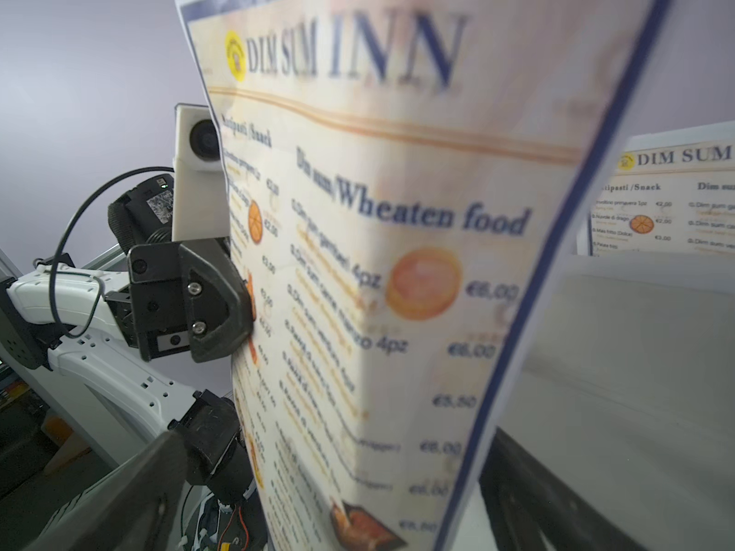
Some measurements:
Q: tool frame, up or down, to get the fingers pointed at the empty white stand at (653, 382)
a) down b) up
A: a)
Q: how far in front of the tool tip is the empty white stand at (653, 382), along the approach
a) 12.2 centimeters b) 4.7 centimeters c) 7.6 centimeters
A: b)
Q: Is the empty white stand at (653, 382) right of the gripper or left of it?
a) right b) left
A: a)
